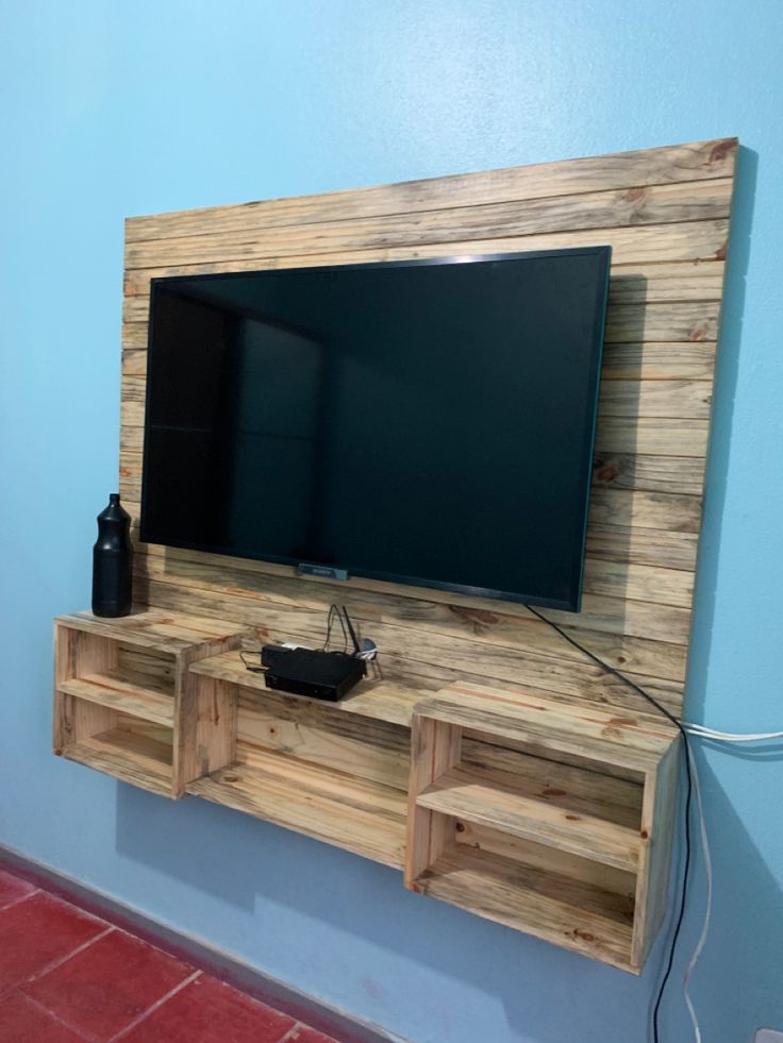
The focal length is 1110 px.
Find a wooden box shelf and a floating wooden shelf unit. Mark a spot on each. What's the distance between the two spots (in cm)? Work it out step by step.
Wooden box shelf: pixel (395, 775), depth ≈ 201.9 cm
Floating wooden shelf unit: pixel (457, 668), depth ≈ 194.3 cm
Difference across the image ≈ 23.4 cm
Depth difference = 201.9 - 194.3 = 7.6 cm
Total distance = √(difference across the image² + depth difference²) = √(23.4² + 7.6²) = 24.6 cm
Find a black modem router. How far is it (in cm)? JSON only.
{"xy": [314, 670], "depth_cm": 187.9}
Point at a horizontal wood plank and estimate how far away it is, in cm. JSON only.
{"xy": [453, 189], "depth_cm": 190.1}
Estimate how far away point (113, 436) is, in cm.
237.1
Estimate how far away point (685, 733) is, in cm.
177.0
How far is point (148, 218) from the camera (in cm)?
225.8
